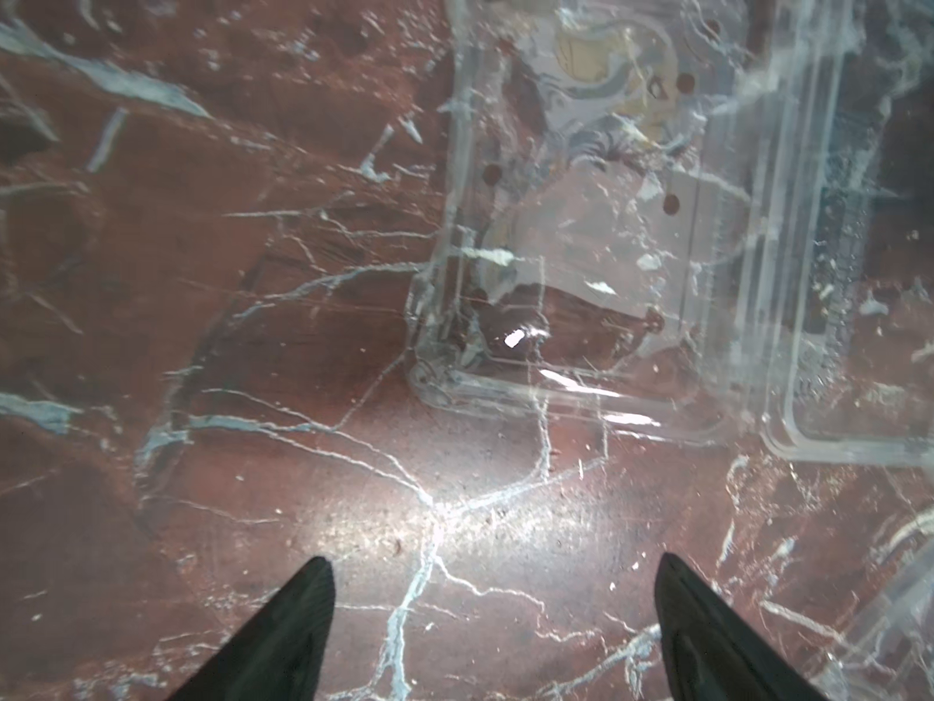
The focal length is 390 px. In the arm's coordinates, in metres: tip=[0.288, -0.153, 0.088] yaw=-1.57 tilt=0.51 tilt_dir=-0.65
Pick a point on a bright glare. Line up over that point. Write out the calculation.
Bright glare: at (436, 521)
Where the gripper would land: (437, 466)
Error right in the picture ≈ -0.001 m
Error up in the picture ≈ -0.022 m
Picture right, in the arm's axes = (cos(yaw), sin(yaw)) = (cos(-1.57), sin(-1.57)) = (0.001, -1.000)
Picture up, in the arm's axes = (-sin(yaw), cos(yaw)) = (1.000, 0.001)
Move = error right × picture right + error up × picture up = -0.001 × (0.001, -1.000) + (-0.022) × (1.000, 0.001) = (-0.022, 0.001) m
Target = tip + move = (0.288, -0.153) + (-0.022, 0.001) = (0.266, -0.152) m
Distance to move = √((-0.022)² + 0.001²) = 0.022 m
Lined up to begin with (within 0.02 m)? 0.022 ≥ 0.02, so no
